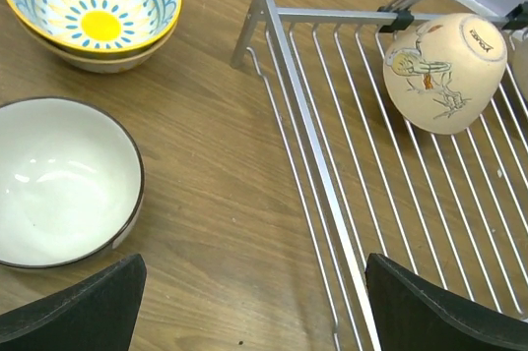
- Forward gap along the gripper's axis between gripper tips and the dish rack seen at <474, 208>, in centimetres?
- 18.8 cm
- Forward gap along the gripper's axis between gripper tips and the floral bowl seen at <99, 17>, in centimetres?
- 25.5 cm
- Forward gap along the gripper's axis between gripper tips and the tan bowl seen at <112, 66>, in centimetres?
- 19.2 cm
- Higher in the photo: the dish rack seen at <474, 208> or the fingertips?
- the dish rack seen at <474, 208>
